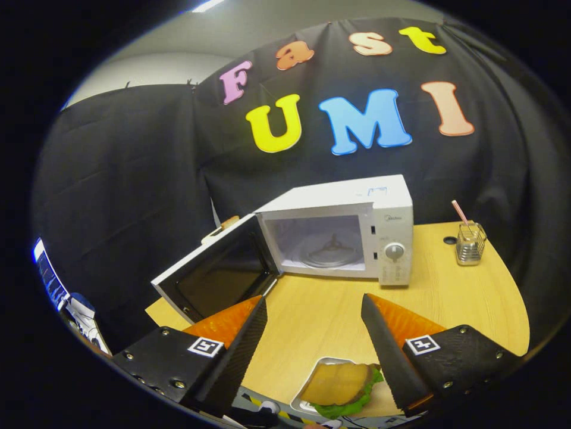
Could you estimate how far the wooden table at (322,316) is from the camera (cm)? Digits only.
Answer: 38.7
How far away from the viewer does the spot at (260,215) sit (cm)? Digits only.
Answer: 52.9
What is the distance between the spot at (260,215) and the wooden table at (322,316), measured point to point (cm)? Digits only.
Answer: 33.4
Check whether the distance from the camera to the spot at (376,273) is below 32 centimetres.
Answer: no
Which is farther out, the spot at (203,252) or the spot at (219,348)?
Answer: spot at (203,252)
checking depth order, the spot at (325,310) or the spot at (382,220) nearer the camera?
Answer: spot at (382,220)
How far apart, point to point, are the spot at (382,220) and the spot at (219,348) (cm)? Digits only.
Answer: 35.3
